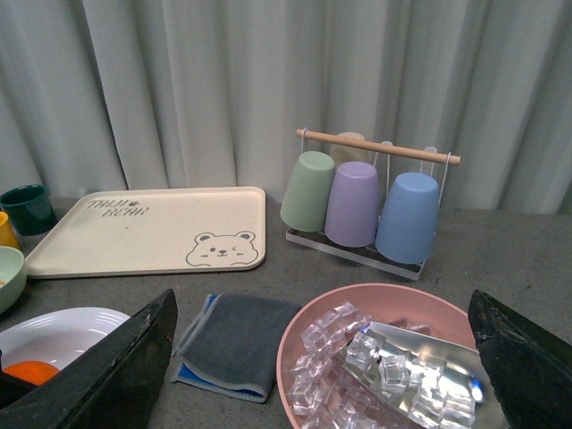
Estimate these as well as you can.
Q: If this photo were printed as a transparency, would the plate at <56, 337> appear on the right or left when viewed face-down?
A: Right.
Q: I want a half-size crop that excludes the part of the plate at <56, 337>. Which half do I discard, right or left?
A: Left.
